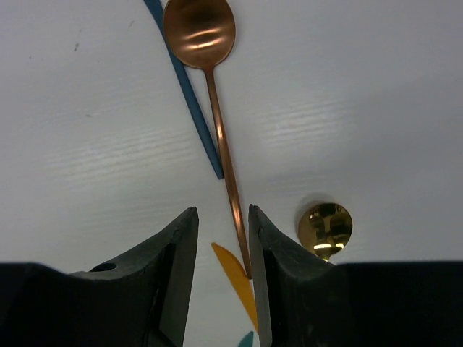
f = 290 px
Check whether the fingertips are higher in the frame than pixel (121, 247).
Yes.
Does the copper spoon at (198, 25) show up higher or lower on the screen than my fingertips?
Higher.
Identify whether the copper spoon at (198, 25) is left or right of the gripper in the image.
Left.
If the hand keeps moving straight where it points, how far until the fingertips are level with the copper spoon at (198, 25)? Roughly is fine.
11cm.
